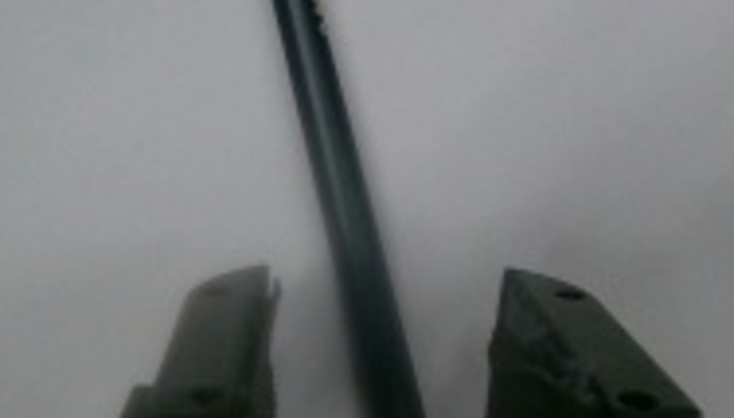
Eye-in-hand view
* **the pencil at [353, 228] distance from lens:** 12.2 centimeters
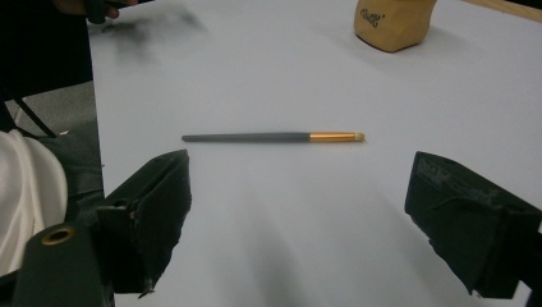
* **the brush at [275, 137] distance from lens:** 23.2 centimeters
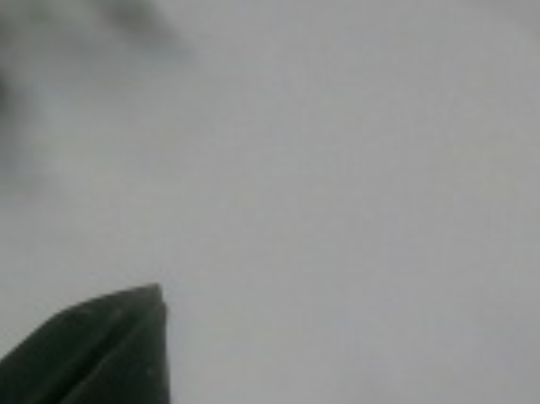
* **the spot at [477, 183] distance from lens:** 27.4 centimeters
